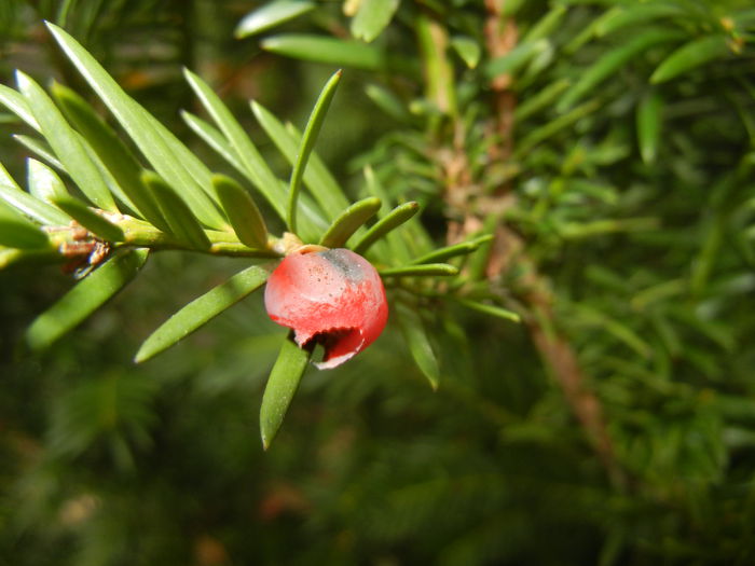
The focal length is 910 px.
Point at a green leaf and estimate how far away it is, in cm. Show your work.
Pixel: (140, 128)
Opposite edges: (47, 23), (222, 228)
Size in the image = √((222 - 47)² + (228 - 23)²) = 270 px
Physical size ≈ 2.2 cm
Depth = focal length × physical size / size in the image = 910 × 2.2 / 270 = 7.4 cm
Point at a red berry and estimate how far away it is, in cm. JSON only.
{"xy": [328, 302], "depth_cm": 7.3}
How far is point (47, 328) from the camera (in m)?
0.06
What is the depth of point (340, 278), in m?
0.07
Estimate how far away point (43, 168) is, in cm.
7.5
